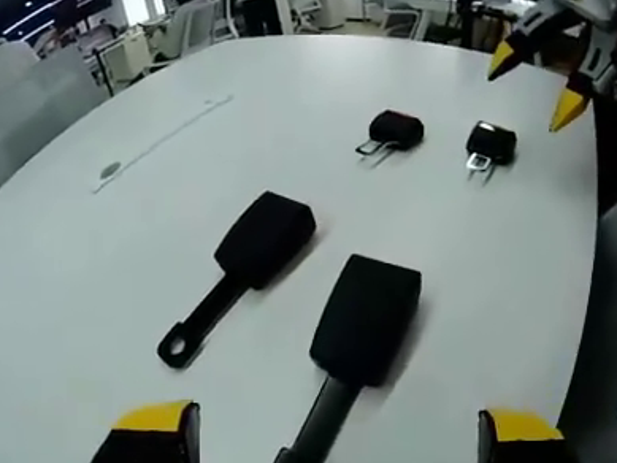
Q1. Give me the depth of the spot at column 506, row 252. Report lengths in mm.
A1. 226

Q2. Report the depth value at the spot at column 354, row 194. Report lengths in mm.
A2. 299

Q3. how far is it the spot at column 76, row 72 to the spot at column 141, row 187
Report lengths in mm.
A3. 869

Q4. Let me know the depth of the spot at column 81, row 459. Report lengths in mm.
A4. 160

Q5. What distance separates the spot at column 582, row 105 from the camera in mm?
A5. 214

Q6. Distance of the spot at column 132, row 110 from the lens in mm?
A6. 621

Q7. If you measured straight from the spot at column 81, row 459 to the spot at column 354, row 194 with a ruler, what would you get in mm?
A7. 319

